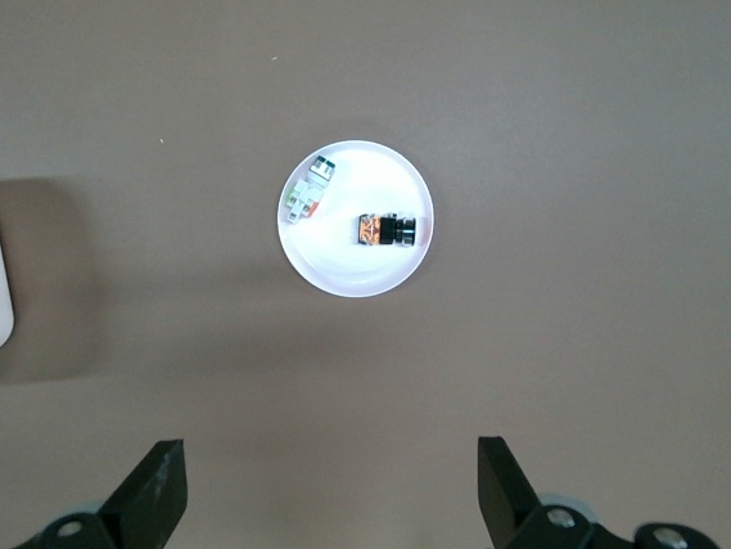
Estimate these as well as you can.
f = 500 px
For this image, determine the depth of pixel (545, 181). Answer: 59.3 cm.
For this image, determine the depth of pixel (122, 361). Answer: 63.5 cm.
For this image, determine the depth of pixel (618, 289). Answer: 61.0 cm.
